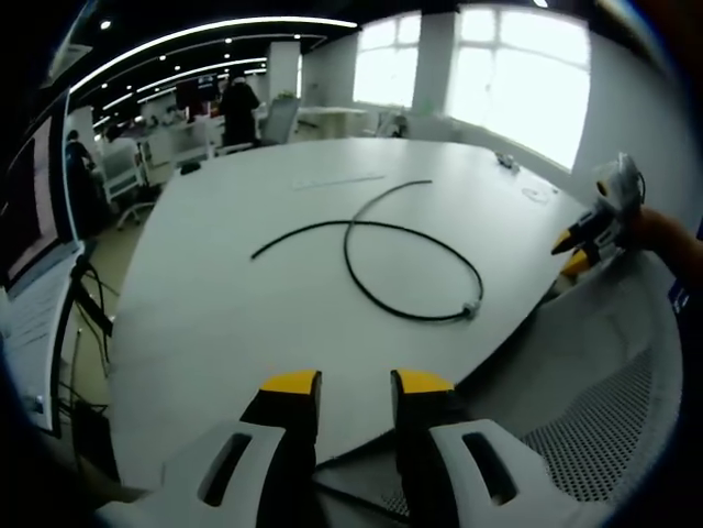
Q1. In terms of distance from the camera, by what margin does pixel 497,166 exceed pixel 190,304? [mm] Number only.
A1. 888

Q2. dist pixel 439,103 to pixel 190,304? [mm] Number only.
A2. 3150

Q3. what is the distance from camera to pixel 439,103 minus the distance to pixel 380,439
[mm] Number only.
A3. 2070

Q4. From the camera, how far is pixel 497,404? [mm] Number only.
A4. 202

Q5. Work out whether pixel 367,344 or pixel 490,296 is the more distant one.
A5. pixel 490,296

